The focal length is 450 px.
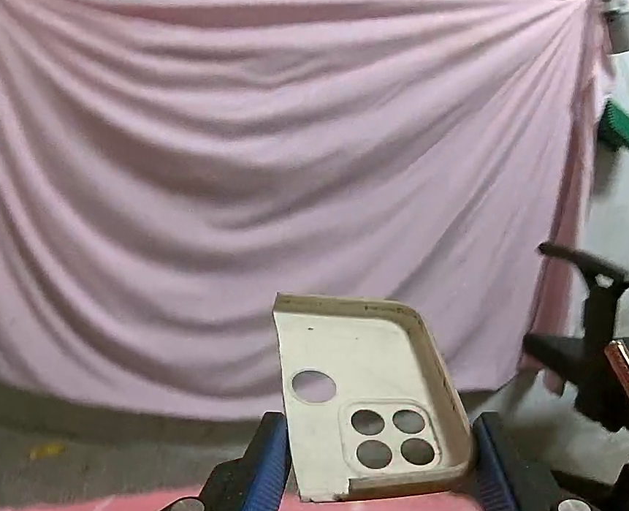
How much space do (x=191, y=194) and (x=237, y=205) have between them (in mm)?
106

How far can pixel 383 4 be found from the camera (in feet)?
3.084

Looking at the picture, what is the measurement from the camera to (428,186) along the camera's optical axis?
102.3 centimetres

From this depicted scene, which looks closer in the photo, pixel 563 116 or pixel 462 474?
pixel 462 474

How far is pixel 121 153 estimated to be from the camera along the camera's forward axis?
3.029 ft

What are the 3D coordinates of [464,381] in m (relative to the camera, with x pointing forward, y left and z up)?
(1.085, -0.385, -0.325)

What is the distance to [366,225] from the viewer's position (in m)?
1.021

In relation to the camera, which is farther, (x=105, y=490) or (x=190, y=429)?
(x=190, y=429)

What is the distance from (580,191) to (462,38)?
19.10 inches

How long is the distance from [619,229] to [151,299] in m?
1.259

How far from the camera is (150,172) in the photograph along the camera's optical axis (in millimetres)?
937

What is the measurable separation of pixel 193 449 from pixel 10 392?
1.871ft

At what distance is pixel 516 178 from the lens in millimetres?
1034

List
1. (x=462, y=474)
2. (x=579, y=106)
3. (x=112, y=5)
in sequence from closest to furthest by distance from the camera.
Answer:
(x=462, y=474)
(x=112, y=5)
(x=579, y=106)

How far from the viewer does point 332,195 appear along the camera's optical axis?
100.1 cm

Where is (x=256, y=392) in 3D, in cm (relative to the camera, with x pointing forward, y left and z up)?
(103.1, 14.4, -32.0)

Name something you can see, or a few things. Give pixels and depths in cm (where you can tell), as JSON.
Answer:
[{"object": "cream phone case", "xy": [367, 392], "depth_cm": 11.6}, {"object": "battery", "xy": [627, 375]}]

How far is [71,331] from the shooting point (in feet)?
3.105
